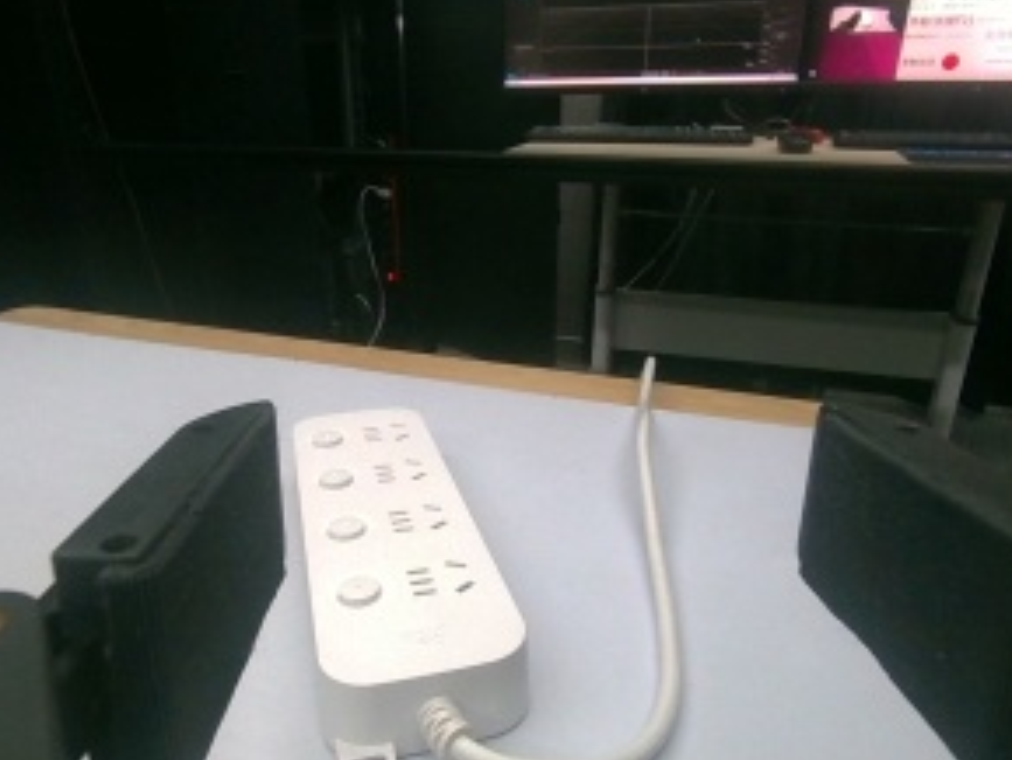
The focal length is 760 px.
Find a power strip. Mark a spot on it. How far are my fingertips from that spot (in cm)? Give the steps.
Where the fingertips would meet: pixel (518, 443), depth ≈ 11.2 cm
Power strip: pixel (418, 625), depth ≈ 24.8 cm
Forward = object depth − fingertip depth = 24.8 − 11.2 = 13.6 cm
Right of the fingertips ≈ -2.2 cm
Down from the fingertips ≈ 6.7 cm
Distance = √(forward² + right² + down²) = √(13.6² + (-2.2)² + 6.7²) = 15.3 cm
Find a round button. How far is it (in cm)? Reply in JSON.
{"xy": [358, 590], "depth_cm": 26.2}
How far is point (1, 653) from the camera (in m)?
0.057
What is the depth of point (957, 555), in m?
0.074
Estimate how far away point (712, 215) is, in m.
2.034
